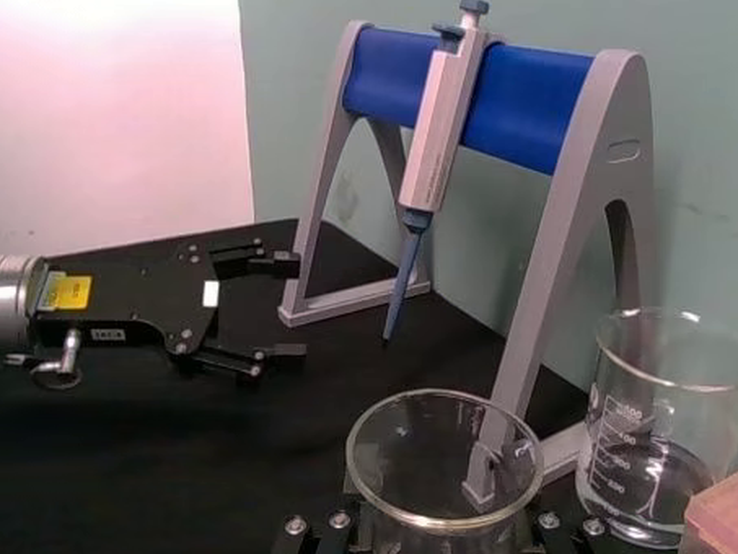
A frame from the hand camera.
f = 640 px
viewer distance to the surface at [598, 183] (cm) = 34.5
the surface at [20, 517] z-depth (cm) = 39.9
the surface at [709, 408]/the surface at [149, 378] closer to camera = surface at [709, 408]
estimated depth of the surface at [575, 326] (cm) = 52.4
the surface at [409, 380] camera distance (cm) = 53.8
